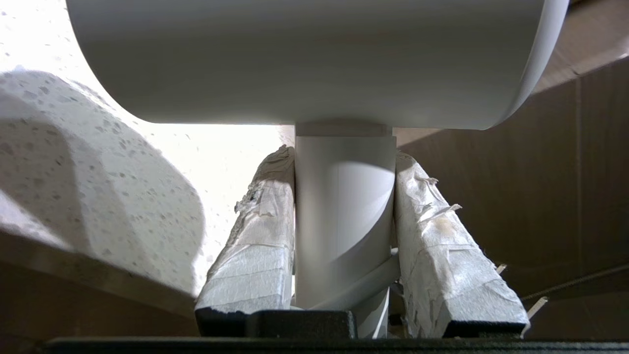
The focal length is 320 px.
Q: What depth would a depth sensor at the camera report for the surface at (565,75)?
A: about 40.3 centimetres
